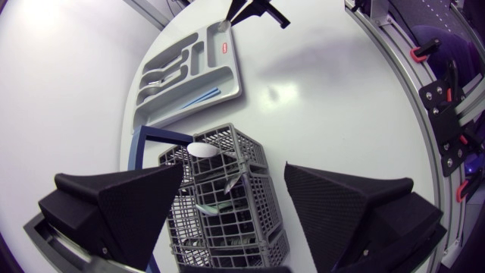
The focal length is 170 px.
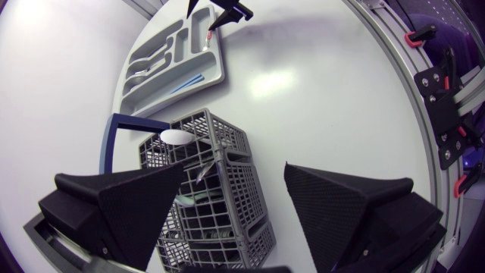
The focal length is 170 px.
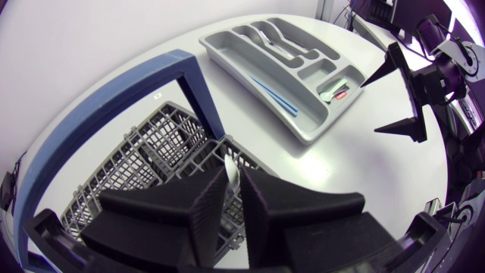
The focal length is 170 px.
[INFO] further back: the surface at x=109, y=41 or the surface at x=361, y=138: the surface at x=109, y=41
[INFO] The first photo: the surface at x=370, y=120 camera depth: 231mm
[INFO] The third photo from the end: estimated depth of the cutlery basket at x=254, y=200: 177mm
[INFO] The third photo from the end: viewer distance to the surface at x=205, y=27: 464mm
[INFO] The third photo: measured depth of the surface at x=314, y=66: 346mm
